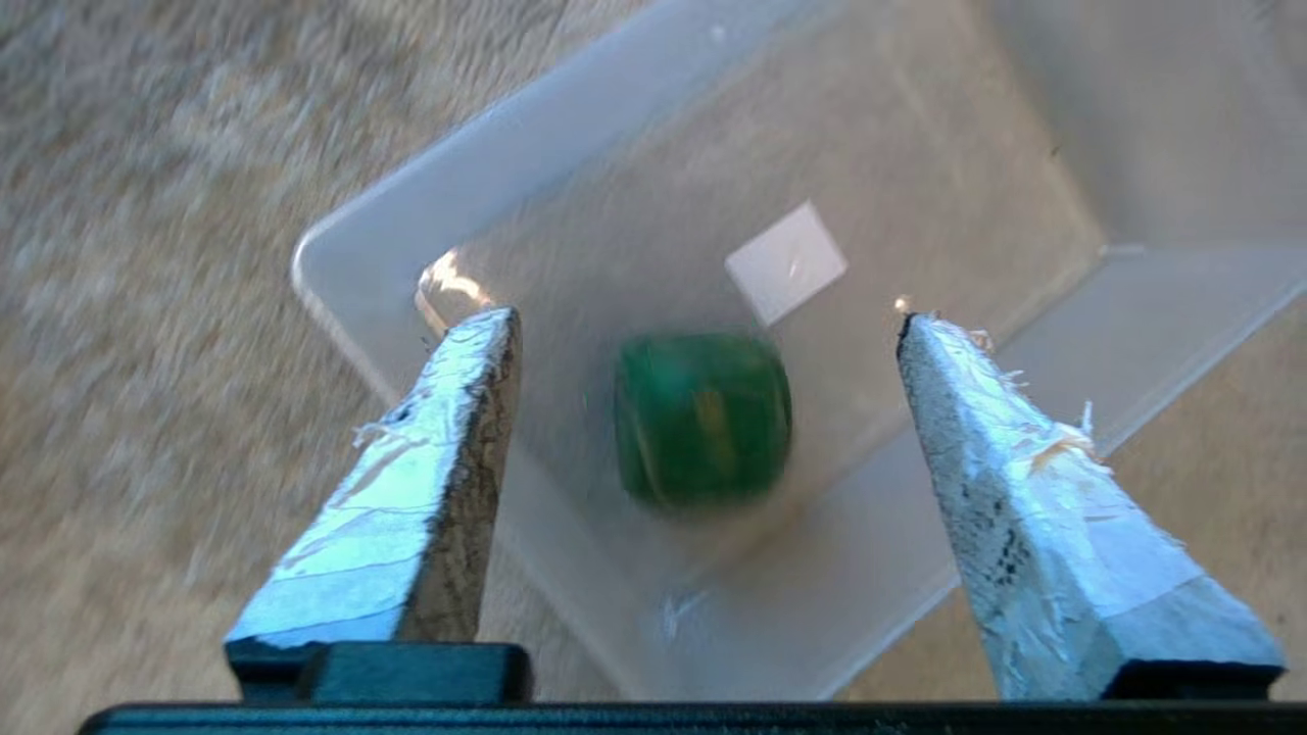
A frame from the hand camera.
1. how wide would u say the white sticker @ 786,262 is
43 mm
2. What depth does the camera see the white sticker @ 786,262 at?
253 mm
